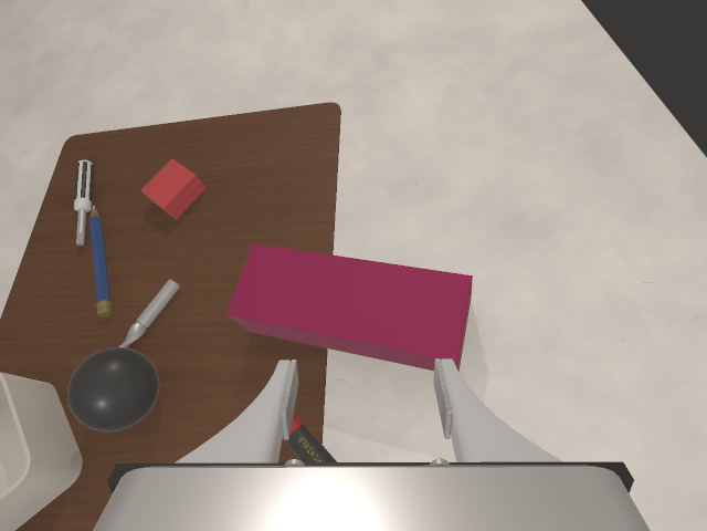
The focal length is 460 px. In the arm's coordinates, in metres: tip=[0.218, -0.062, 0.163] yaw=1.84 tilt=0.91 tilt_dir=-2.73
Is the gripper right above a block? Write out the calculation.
Block: at (354, 305)
Where the gripper would land if it went straight down: (409, 420)
Offset right in the image: about -0.029 m
Offset up in the image: about 0.065 m
Image right, in the arm's axes = (cos(yaw), sin(yaw)) = (cos(1.84), sin(1.84)) = (-0.266, 0.964)
Image up, in the arm's axes = (-sin(yaw), cos(yaw)) = (-0.964, -0.266)
Move = offset right * image right + offset up * image up = -0.029 * (-0.266, 0.964) + 0.065 * (-0.964, -0.266) = (-0.055, -0.045) m
Goal = tip + move = (0.218, -0.062) + (-0.055, -0.045) = (0.163, -0.107) m
Distance to move = sqrt((-0.055)^2 + (-0.045)^2) = 0.071 m
Lined up (within 0.02 m)? 0.071 >= 0.02, so no
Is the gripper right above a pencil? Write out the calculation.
Pencil: at (99, 266)
Where the gripper would land if it went straight down: (409, 420)
Offset right in the image: about -0.257 m
Offset up in the image: about 0.129 m
Image right, in the arm's axes = (cos(yaw), sin(yaw)) = (cos(1.84), sin(1.84)) = (-0.266, 0.964)
Image up, in the arm's axes = (-sin(yaw), cos(yaw)) = (-0.964, -0.266)
Move = offset right * image right + offset up * image up = -0.257 * (-0.266, 0.964) + 0.129 * (-0.964, -0.266) = (-0.056, -0.282) m
Goal = tip + move = (0.218, -0.062) + (-0.056, -0.282) = (0.162, -0.344) m
Distance to move = sqrt((-0.056)^2 + (-0.282)^2) = 0.288 m
Lined up (within 0.02 m)? 0.288 >= 0.02, so no
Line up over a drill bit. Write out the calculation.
Drill bit: at (150, 312)
Where the gripper would land if it went straight down: (409, 420)
Offset right in the image: about -0.199 m
Offset up in the image: about 0.083 m
Image right, in the arm's axes = (cos(yaw), sin(yaw)) = (cos(1.84), sin(1.84)) = (-0.266, 0.964)
Image up, in the arm's axes = (-sin(yaw), cos(yaw)) = (-0.964, -0.266)
Move = offset right * image right + offset up * image up = -0.199 * (-0.266, 0.964) + 0.083 * (-0.964, -0.266) = (-0.027, -0.214) m
Goal = tip + move = (0.218, -0.062) + (-0.027, -0.214) = (0.191, -0.276) m
Distance to move = sqrt((-0.027)^2 + (-0.214)^2) = 0.216 m
Lined up before the move (within 0.02 m)? 0.216 >= 0.02, so no
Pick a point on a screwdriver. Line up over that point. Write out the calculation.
Screwdriver: at (83, 196)
Where the gripper would land if it went straight down: (409, 420)
Offset right in the image: about -0.290 m
Offset up in the image: about 0.200 m
Image right, in the arm's axes = (cos(yaw), sin(yaw)) = (cos(1.84), sin(1.84)) = (-0.266, 0.964)
Image up, in the arm's axes = (-sin(yaw), cos(yaw)) = (-0.964, -0.266)
Move = offset right * image right + offset up * image up = -0.290 * (-0.266, 0.964) + 0.200 * (-0.964, -0.266) = (-0.116, -0.333) m
Goal = tip + move = (0.218, -0.062) + (-0.116, -0.333) = (0.102, -0.395) m
Distance to move = sqrt((-0.116)^2 + (-0.333)^2) = 0.353 m
Lined up before the move (within 0.02 m)? 0.353 >= 0.02, so no
